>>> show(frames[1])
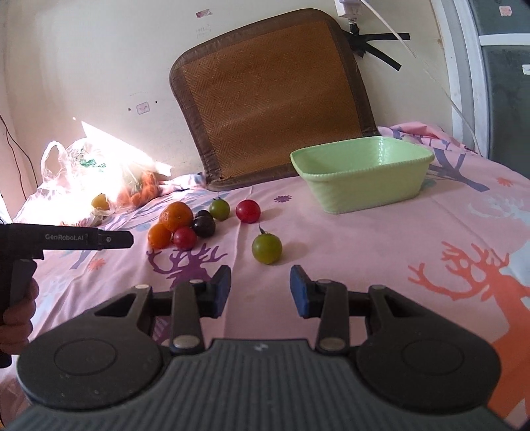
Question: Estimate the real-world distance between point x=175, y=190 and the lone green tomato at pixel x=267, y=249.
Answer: 404 mm

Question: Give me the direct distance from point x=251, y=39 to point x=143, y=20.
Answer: 278 mm

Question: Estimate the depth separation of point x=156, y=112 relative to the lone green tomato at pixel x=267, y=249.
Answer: 283 mm

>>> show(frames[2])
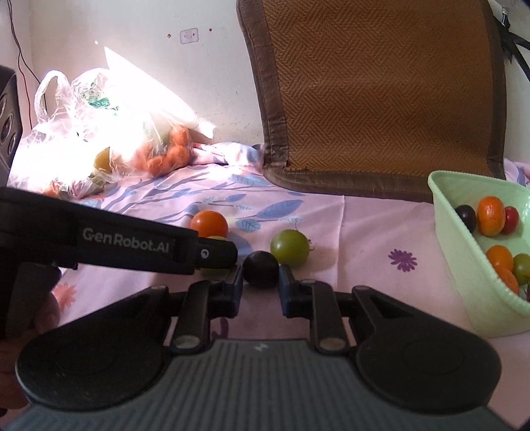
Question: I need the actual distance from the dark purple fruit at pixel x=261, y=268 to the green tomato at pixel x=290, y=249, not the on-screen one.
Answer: 36 mm

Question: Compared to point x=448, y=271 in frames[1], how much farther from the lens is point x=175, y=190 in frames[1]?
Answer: 397 mm

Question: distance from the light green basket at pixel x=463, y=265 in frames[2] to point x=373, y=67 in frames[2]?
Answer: 261 mm

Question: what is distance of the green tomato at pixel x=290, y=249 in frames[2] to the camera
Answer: 171 mm

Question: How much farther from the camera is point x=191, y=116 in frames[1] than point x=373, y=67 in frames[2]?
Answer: 241 mm

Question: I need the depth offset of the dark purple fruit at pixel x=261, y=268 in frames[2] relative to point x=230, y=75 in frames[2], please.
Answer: -191 mm

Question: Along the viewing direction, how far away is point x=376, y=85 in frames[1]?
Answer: 456 mm

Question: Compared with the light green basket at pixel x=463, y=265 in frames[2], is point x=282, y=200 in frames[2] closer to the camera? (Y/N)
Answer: N

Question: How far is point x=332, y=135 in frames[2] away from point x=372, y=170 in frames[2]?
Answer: 80 mm

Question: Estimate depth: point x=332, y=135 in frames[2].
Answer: 331 mm

